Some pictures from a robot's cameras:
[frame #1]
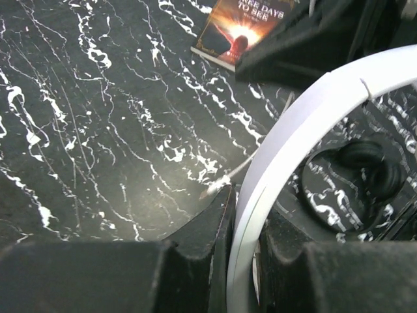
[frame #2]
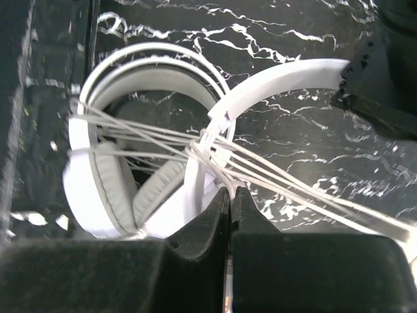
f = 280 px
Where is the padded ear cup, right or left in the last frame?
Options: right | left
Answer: left
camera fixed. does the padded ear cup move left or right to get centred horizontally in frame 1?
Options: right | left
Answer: left
